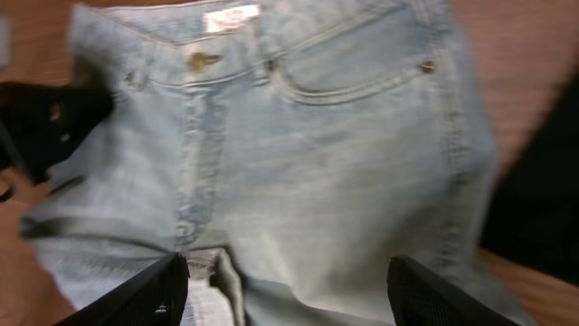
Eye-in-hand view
(1) Distance the end effector must still advance to draw even with the black garment @ column 531, row 230?
Solution: The black garment @ column 531, row 230: 3 inches.
(2) Give the sideways, vertical and forward/back distances from the fingertips to the waistband.
Solution: Move the gripper 5 inches left, 2 inches up and 9 inches forward.
(3) The denim @ column 300, row 154: how far in front of the fingers, along the direction the hand points?
Solution: The denim @ column 300, row 154 is 6 inches ahead.
(4) Would you say the black garment @ column 531, row 230 is left or right of the gripper?
Solution: That's right.
(5) To grab the denim @ column 300, row 154, do I steer left or right?
Solution: Should be right.
